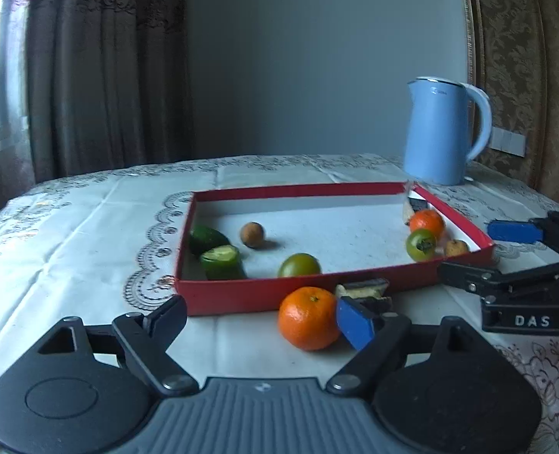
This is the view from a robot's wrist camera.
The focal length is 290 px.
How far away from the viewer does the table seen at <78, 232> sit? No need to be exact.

The scene depth at the table seen at <78, 232> is 31 centimetres.

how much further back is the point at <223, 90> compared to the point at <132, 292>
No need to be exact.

The extra depth of the point at <223, 90> over the point at <132, 292> is 95 centimetres.

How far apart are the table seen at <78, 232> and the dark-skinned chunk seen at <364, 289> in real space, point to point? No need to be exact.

The segment joining the table seen at <78, 232> and the dark-skinned chunk seen at <364, 289> has a length of 35 centimetres.

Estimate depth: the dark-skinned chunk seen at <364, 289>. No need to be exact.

Looking through the camera, the dark-skinned chunk seen at <364, 289> is about 19 centimetres away.

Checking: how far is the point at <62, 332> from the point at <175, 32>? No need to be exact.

As the crow flies, the point at <62, 332> to the point at <175, 32> is 140 centimetres.

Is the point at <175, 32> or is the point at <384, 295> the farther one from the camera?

Given the point at <175, 32> and the point at <384, 295>, the farther one from the lens is the point at <175, 32>.

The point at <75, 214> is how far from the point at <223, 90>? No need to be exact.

The point at <223, 90> and the point at <75, 214> are 101 centimetres apart.

